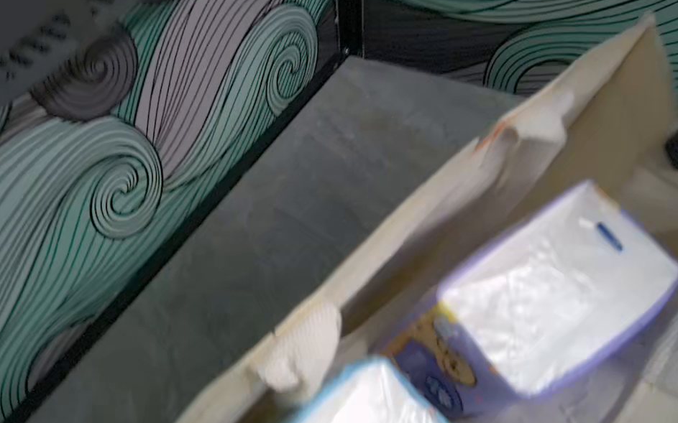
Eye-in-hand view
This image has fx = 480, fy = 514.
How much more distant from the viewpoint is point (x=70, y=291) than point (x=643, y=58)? 0.225 meters.
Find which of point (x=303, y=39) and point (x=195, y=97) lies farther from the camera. Point (x=303, y=39).
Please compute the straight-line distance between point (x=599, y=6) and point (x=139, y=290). 0.655 meters.
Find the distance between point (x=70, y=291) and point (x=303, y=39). 0.483 meters.
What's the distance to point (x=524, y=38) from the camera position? 0.737 meters.
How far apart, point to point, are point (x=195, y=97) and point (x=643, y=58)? 0.461 meters.
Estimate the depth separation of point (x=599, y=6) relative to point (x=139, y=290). 0.106 meters.
